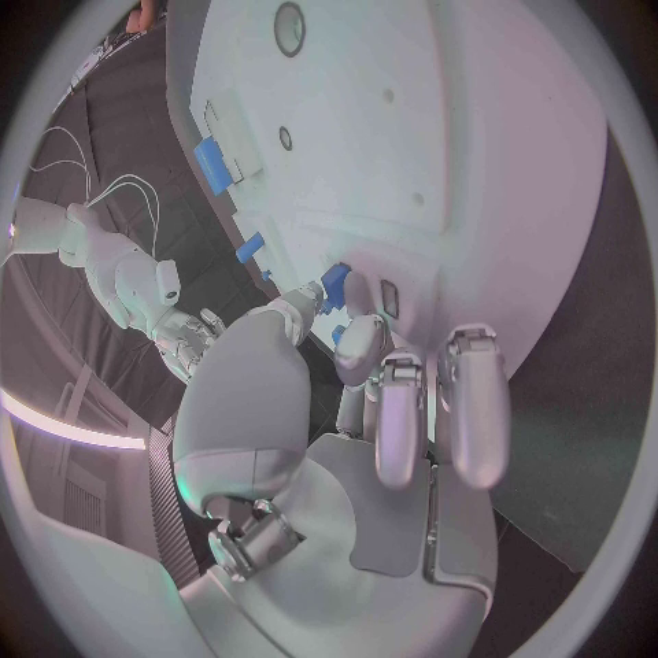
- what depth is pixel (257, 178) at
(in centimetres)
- approximately 15.4 cm
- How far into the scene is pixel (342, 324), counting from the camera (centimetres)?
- approximately 22.1 cm
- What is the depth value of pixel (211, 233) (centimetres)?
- approximately 84.3 cm
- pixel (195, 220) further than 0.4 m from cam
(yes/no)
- yes
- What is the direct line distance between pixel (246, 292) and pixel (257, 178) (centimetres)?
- approximately 110.2 cm
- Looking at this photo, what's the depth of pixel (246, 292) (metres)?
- approximately 1.138 m
